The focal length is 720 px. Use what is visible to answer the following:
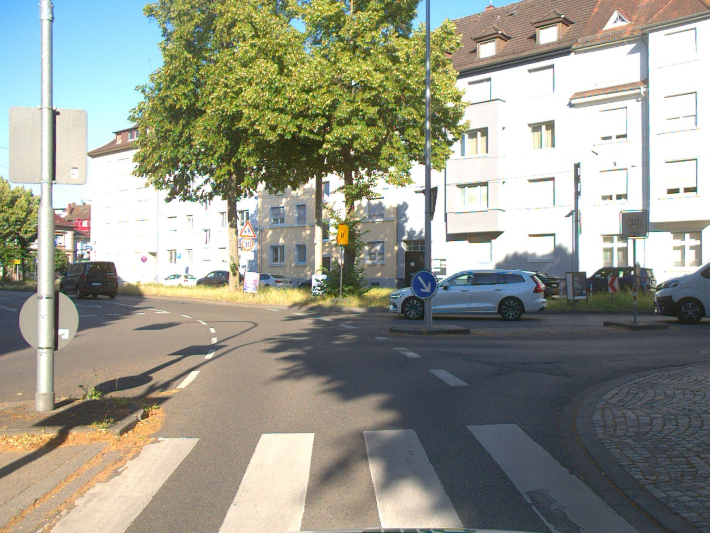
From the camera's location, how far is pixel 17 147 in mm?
7380

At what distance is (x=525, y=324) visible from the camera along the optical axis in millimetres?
18774

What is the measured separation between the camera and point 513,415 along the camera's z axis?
7.31 metres

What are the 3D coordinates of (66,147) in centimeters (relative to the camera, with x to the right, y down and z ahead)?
(-297, -117, 750)

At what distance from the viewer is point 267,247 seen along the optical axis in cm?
5813

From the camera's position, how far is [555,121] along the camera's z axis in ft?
134

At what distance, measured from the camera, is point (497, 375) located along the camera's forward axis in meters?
9.89

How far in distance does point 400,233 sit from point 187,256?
24891 mm

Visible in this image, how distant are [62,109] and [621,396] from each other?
22.2 feet

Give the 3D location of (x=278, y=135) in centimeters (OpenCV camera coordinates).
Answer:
(-283, -460, 2654)

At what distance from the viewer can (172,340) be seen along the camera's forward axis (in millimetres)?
15889

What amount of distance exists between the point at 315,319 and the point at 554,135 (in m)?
24.4

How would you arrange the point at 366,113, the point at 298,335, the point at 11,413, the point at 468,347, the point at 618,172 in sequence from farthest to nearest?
the point at 618,172 → the point at 366,113 → the point at 298,335 → the point at 468,347 → the point at 11,413

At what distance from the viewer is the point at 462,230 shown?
4433cm

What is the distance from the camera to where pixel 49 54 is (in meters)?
7.36

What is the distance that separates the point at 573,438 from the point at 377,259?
44.2 meters

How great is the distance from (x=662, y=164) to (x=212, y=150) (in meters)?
22.3

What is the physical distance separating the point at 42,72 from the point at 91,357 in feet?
21.0

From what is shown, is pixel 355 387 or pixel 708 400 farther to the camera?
pixel 355 387

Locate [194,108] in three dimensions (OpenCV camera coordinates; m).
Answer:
(-7.37, -6.94, 33.19)

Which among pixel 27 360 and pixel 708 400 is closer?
pixel 708 400

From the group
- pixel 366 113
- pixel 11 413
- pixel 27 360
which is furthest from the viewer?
pixel 366 113

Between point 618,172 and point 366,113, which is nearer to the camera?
point 366,113
